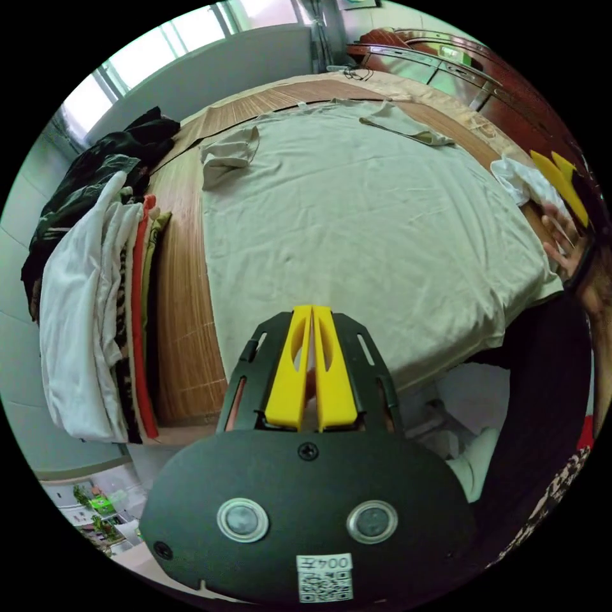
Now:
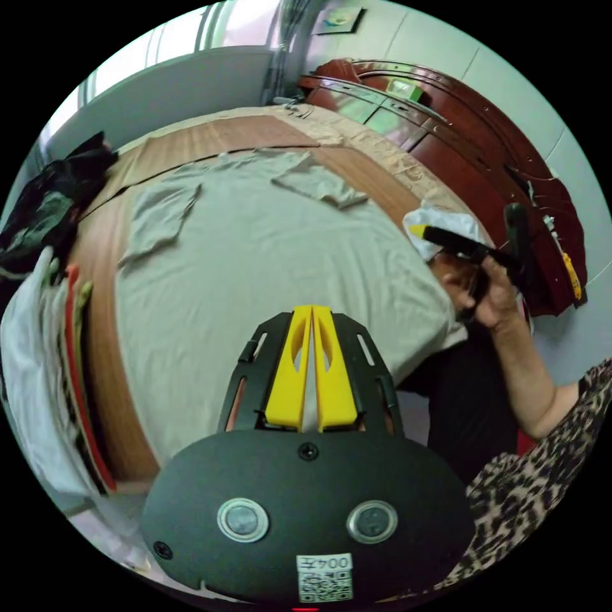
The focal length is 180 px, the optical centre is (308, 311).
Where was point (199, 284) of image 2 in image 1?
[306, 192]
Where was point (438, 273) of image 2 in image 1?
[531, 219]
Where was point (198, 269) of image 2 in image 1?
[302, 181]
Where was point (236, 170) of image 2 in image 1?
[319, 114]
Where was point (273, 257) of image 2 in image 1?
[382, 174]
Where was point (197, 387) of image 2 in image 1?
[305, 288]
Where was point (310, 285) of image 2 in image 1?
[425, 200]
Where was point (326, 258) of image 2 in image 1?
[433, 181]
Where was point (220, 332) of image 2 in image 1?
[335, 232]
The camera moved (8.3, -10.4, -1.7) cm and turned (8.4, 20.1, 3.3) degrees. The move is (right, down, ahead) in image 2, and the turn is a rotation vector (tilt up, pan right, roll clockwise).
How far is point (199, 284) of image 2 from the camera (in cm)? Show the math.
Same point in image 1: (306, 192)
Lens distortion: too large to triangulate
Depth ≈ 27.6 cm
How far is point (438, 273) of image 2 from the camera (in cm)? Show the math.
Same point in image 1: (531, 219)
Lens distortion: too large to triangulate
Depth ≈ 40.1 cm
